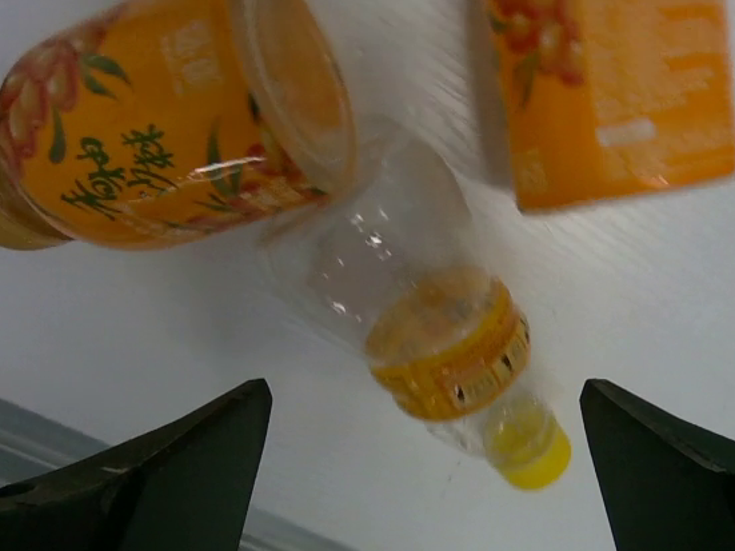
**A curtain drawn sideways across the camera's view hides the orange label near <618, 90> sooner than the yellow-orange label near <446, 379>. Was it drawn from the right or left?**
right

**If each object's y is its pixel distance from the top edge of the image, which is nearer zero, the yellow-orange label near <446, 379> or the orange label near <618, 90>?**
the orange label

**If the orange label near <618, 90> and the yellow-orange label near <446, 379> were both pushed leftward across the camera's view, which of the yellow-orange label near <446, 379> or the orange label near <618, 90> would be in the lead?**
the yellow-orange label

